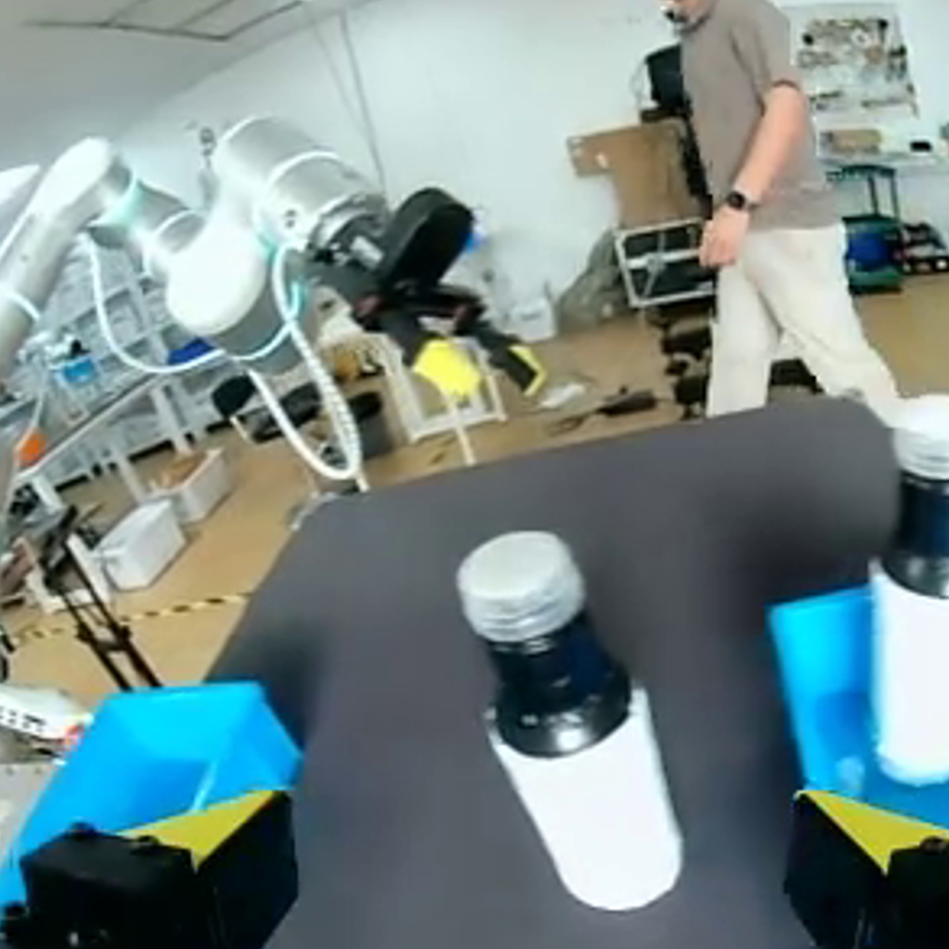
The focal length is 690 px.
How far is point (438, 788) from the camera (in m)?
0.41
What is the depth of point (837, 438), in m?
0.65
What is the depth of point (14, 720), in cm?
53.5
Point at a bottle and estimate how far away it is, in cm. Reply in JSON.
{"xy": [568, 720], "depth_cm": 24.6}
